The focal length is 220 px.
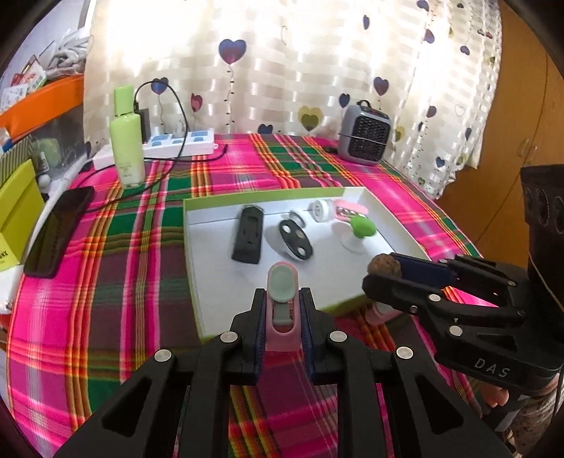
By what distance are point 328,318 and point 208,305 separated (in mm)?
114

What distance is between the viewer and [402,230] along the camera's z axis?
0.786ft

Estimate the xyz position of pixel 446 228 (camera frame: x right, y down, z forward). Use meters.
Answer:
(0.324, -0.022, 0.338)

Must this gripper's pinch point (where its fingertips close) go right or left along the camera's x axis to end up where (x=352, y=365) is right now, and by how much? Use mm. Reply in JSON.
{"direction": "right", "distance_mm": 24}

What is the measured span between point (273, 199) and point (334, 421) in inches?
9.03

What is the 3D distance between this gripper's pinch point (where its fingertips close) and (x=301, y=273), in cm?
8.2

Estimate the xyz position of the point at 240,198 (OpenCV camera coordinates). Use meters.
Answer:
(-0.045, -0.045, 0.230)

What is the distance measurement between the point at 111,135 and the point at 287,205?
265 mm

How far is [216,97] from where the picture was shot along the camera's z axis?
41.5 cm

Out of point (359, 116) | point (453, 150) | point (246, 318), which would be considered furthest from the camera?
point (453, 150)

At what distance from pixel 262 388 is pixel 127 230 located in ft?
0.716

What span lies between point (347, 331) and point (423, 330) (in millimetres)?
93

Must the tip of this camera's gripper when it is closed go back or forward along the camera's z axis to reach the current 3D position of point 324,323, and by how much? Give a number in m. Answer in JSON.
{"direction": "back", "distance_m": 0.043}

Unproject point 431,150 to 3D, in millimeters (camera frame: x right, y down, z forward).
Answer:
(651, -387, 721)

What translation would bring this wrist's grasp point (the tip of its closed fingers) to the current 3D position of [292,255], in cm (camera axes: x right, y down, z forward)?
(1.0, -1.9, 7.7)

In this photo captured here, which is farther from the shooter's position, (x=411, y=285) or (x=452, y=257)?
(x=452, y=257)

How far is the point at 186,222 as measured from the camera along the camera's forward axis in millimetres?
200

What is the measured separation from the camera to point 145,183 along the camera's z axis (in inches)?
10.98

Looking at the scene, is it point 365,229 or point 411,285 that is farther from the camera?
point 365,229

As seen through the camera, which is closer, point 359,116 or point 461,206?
point 359,116

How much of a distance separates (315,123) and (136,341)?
2.031ft

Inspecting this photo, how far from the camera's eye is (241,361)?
7.0 centimetres

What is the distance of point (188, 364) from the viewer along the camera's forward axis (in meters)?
0.065

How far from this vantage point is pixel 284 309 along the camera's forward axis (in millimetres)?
107

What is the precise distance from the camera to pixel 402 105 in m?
0.493

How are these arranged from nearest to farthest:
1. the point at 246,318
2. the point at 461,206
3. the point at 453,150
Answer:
the point at 246,318 < the point at 453,150 < the point at 461,206

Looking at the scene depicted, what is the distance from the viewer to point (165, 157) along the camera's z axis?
1.095 feet
